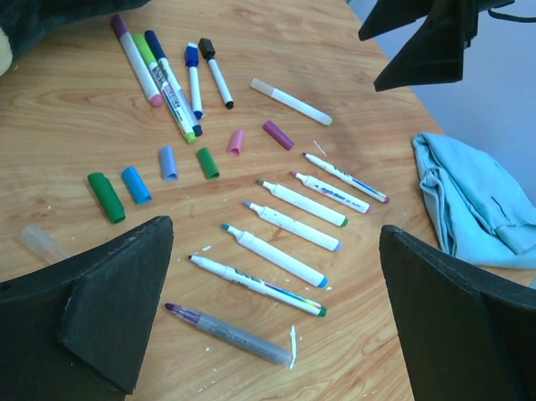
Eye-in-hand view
Operator: Report fingertip-to-purple marker located at <120, 28> range. (in centimeters)
Robot: 33.4 cm away.
Operator: Tell me which way, left or right, the TCP should go for the purple cap located at <269, 127>.
Robot: Left, that's it.
Operator: remaining fingertip advance to the white marker located at <249, 241>, in centimeters?
Robot: 8.1 cm ahead.
